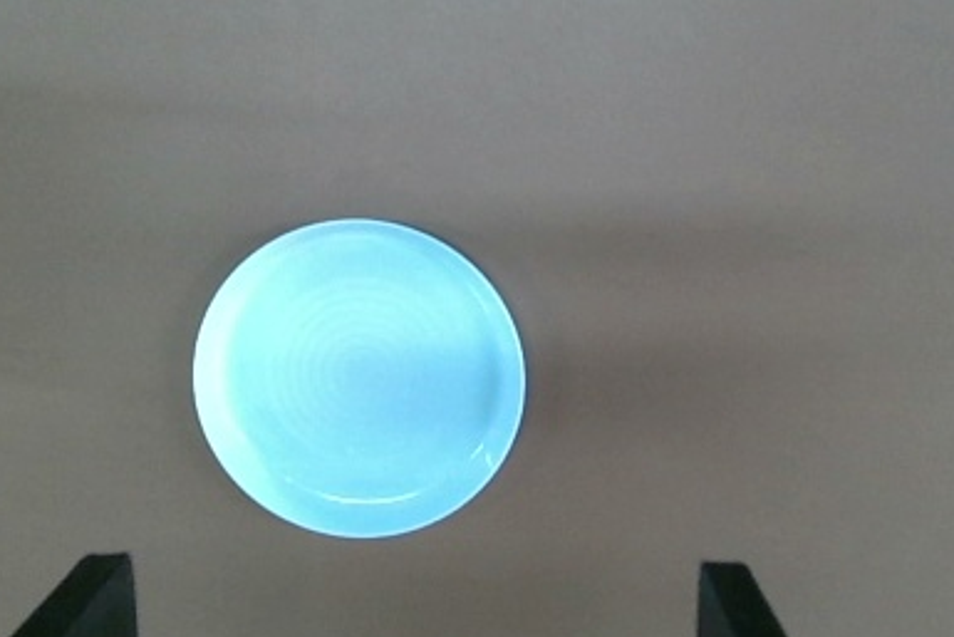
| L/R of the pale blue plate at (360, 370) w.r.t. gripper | left |
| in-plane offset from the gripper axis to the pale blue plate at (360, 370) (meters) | 0.059 to the left / 0.061 down |
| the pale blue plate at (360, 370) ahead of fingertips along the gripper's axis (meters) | 0.382 |
